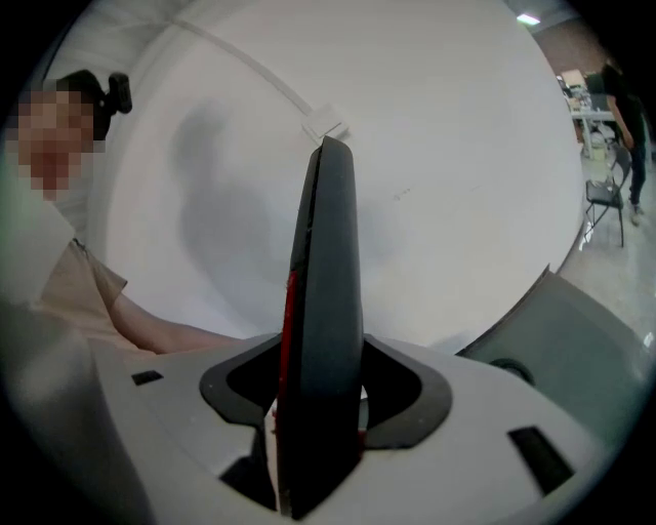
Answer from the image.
checking depth order, pixel column 219, row 180 or pixel column 326, row 390 nearer the camera?
=> pixel column 326, row 390
Estimate the distance between the camera and pixel column 448, row 278. Use mm. Number only.
=> 477
Please report the distance between the lens and pixel column 349, row 356. Use mm. Number only.
=> 84
How much distance lies between pixel column 349, row 356 and pixel column 296, row 205, point to point? Use mm. Number only.
=> 395
Not the pixel distance, the real one: how far is pixel column 219, row 180 from pixel column 286, row 196? Use mm. Number only.
=> 215
Please report the distance between the lens and pixel column 296, row 205. Use mm. Number only.
=> 402
